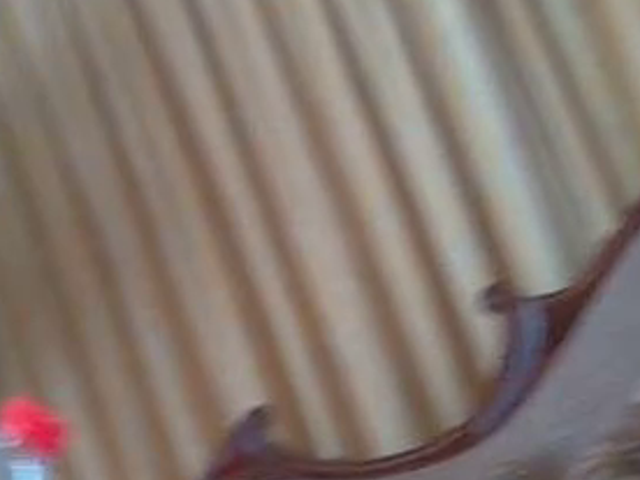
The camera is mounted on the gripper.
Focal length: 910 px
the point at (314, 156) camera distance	2449 mm.
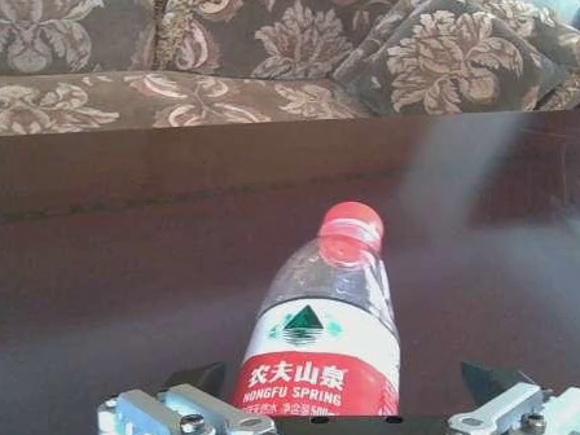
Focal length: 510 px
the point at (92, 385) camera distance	213 mm.
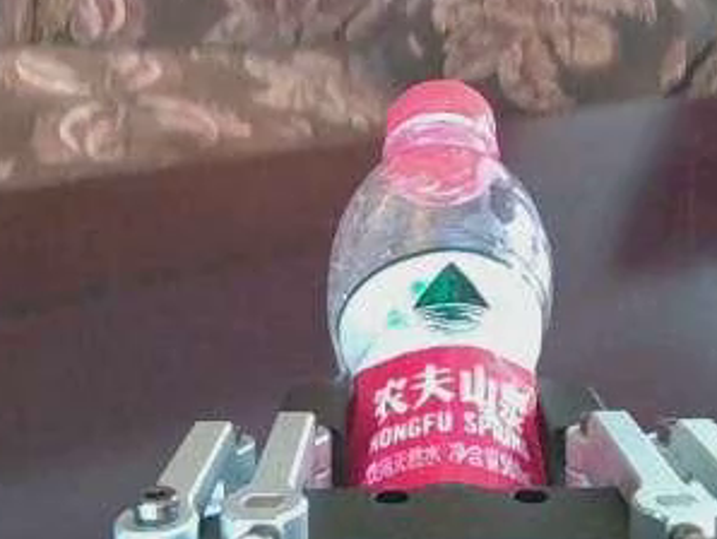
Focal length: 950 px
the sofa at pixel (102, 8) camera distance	1316 mm.
